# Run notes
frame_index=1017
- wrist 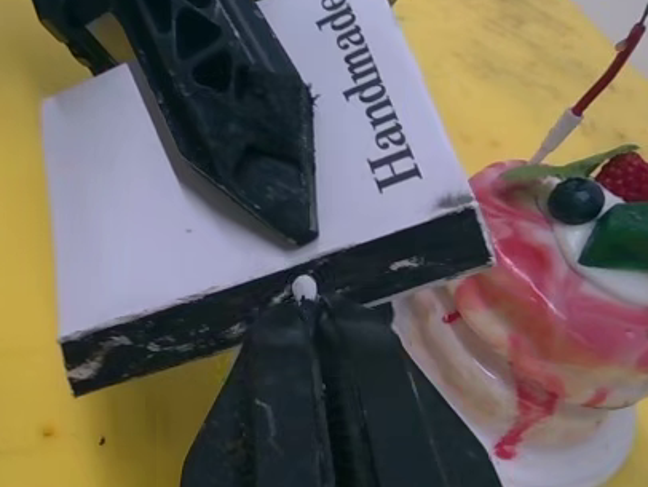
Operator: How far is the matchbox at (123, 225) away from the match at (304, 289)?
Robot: Going straight from the matchbox at (123, 225) to the match at (304, 289) covers 42 mm.
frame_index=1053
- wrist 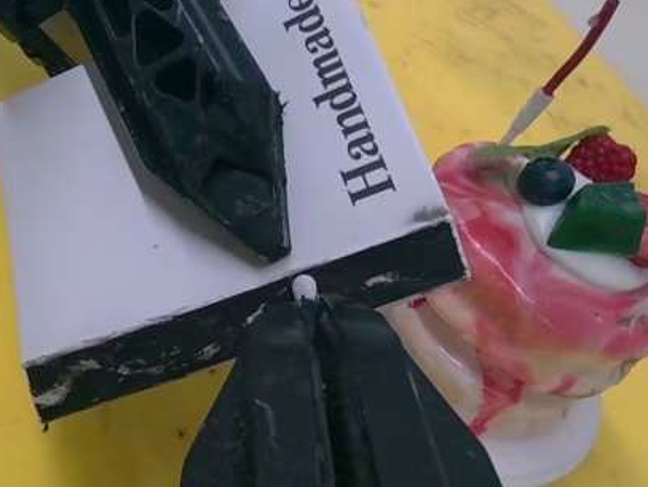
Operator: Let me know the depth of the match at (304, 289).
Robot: The match at (304, 289) sits 107 mm from the camera.
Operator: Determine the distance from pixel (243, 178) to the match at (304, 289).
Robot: In the real scene, pixel (243, 178) and the match at (304, 289) are separated by 23 mm, point to point.
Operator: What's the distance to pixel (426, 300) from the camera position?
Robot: Pixel (426, 300) has a depth from the camera of 186 mm.
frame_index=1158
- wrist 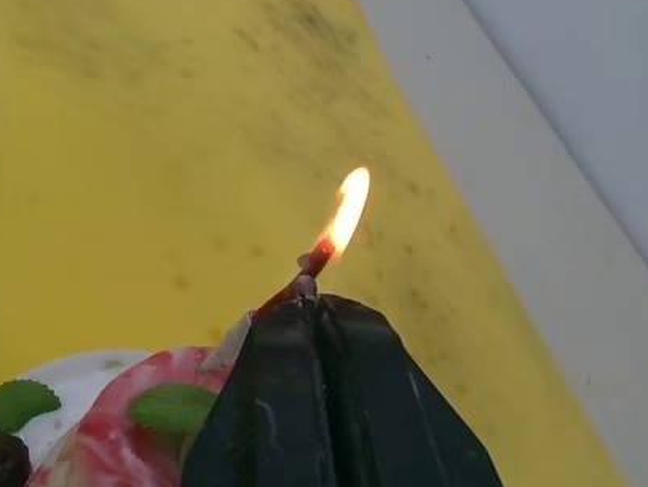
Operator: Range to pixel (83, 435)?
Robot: The depth of pixel (83, 435) is 125 mm.
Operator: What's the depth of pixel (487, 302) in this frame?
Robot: Pixel (487, 302) lies at roughly 366 mm from the camera.
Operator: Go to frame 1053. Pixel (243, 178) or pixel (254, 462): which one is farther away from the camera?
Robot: Checking pixel (243, 178) against pixel (254, 462), the farther from the camera turns out to be pixel (243, 178).
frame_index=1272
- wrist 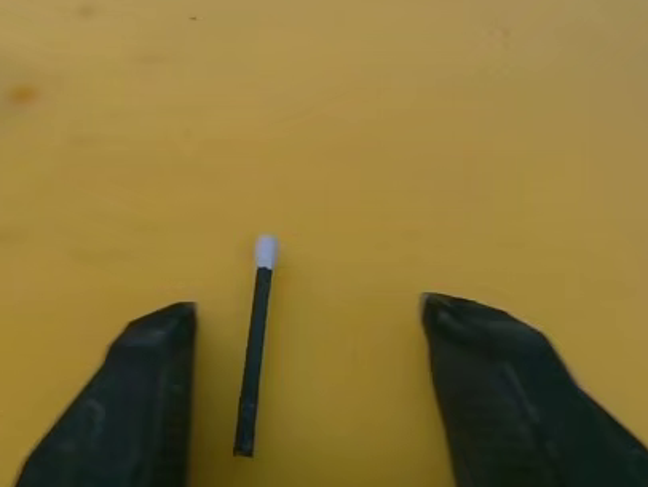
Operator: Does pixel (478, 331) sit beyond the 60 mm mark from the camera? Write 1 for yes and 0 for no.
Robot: 1
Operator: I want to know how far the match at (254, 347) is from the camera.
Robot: The range from the camera to the match at (254, 347) is 98 mm.
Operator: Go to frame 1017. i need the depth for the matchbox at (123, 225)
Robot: The depth of the matchbox at (123, 225) is 124 mm.
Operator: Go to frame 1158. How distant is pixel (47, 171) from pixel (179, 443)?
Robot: Measured in 3D, the distance from pixel (179, 443) to pixel (47, 171) is 151 mm.
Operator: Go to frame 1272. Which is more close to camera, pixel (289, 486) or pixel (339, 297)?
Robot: Between pixel (289, 486) and pixel (339, 297), the lens is nearest to pixel (289, 486).
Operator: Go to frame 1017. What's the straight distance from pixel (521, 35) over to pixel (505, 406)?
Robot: The distance from pixel (521, 35) to pixel (505, 406) is 319 mm.
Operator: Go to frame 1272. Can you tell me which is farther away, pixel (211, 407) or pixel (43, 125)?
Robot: Of pixel (211, 407) and pixel (43, 125), the camera is farther from pixel (43, 125).
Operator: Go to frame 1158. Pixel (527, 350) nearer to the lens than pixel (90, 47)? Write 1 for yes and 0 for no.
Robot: 0
